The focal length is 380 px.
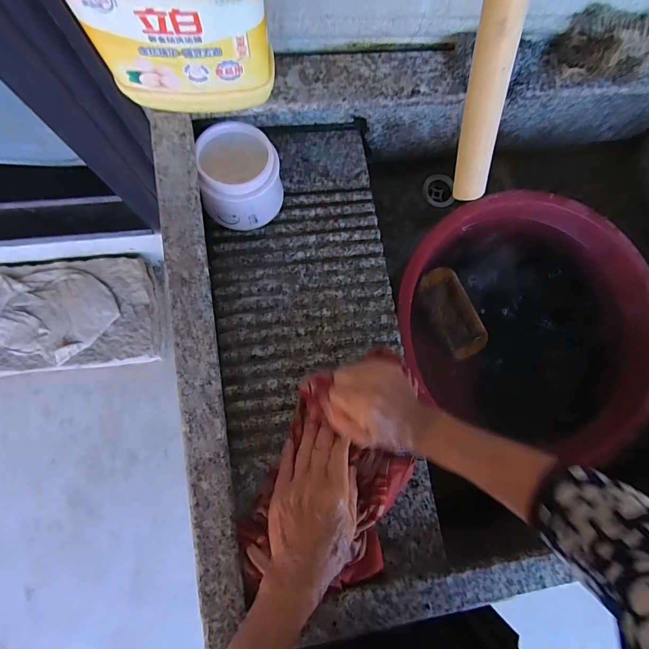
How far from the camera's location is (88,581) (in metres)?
1.011

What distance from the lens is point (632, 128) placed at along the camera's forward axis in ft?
2.027

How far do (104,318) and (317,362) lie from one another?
77.4cm

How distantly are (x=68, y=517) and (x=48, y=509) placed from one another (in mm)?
59

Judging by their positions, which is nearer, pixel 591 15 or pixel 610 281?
pixel 591 15

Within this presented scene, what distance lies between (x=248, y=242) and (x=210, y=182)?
0.286ft

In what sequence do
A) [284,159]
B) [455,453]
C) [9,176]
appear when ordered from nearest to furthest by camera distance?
[455,453] < [284,159] < [9,176]

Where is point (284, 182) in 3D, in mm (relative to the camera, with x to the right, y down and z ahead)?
(-51, -187, 503)

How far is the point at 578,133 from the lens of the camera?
24.43 inches

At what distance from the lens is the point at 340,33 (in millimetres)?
404

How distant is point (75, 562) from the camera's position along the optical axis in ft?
3.338

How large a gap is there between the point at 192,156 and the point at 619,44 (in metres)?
0.474

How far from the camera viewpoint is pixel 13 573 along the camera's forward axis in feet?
3.370

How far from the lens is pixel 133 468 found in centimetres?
105.0

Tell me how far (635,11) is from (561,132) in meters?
0.211

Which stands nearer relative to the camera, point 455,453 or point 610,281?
point 455,453

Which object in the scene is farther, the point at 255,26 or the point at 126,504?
the point at 126,504

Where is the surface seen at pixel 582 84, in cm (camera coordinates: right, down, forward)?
(30.4, -28.3, 44.0)

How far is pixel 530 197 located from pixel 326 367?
36.7 centimetres

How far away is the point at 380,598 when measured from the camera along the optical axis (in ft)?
1.169

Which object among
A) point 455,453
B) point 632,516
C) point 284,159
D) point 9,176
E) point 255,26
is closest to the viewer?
point 632,516

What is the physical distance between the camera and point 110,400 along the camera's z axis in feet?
3.535

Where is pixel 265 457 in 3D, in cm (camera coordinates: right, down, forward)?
(-6.3, 14.3, 41.0)
